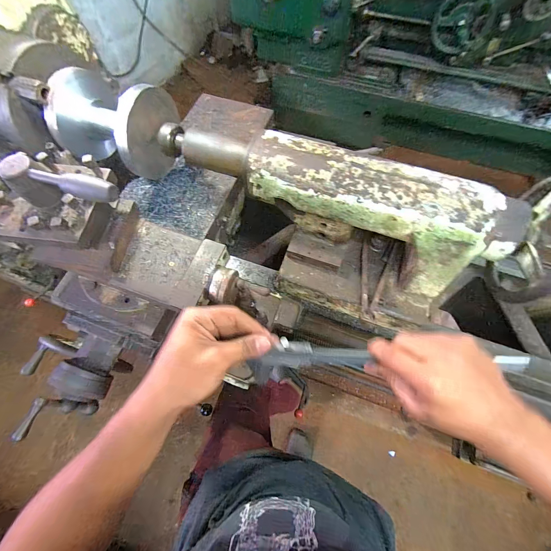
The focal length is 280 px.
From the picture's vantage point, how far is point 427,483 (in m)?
1.206

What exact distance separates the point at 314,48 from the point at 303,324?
157.6cm

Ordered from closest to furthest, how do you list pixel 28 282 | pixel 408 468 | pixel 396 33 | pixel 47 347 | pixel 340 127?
pixel 47 347 < pixel 28 282 < pixel 408 468 < pixel 396 33 < pixel 340 127

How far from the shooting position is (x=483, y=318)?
79.0cm

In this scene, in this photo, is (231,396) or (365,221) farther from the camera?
(231,396)

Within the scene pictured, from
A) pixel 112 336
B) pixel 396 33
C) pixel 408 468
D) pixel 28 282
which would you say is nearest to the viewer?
pixel 112 336

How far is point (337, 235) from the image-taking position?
57.4 centimetres

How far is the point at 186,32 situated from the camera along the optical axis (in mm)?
2171

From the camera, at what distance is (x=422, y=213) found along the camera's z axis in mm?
435

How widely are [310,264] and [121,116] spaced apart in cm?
42.5

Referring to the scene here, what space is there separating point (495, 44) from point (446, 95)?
1.186 ft

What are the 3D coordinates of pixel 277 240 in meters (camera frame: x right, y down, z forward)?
(0.006, -0.100, 0.812)

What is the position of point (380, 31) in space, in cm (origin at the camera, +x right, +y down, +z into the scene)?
(51.8, -120.2, 139.1)

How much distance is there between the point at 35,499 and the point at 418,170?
2.089 feet

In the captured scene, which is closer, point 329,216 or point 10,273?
point 329,216

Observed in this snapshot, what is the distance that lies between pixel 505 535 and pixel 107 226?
181.9cm

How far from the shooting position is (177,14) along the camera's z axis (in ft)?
6.645

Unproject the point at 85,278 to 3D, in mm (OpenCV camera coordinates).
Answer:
(-369, 7, 549)

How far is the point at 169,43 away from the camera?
210.4cm

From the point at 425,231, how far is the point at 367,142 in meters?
1.689

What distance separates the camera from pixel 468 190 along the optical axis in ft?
1.420

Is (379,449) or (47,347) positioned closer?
(47,347)

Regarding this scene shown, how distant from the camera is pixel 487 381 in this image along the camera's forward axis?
10.05 inches
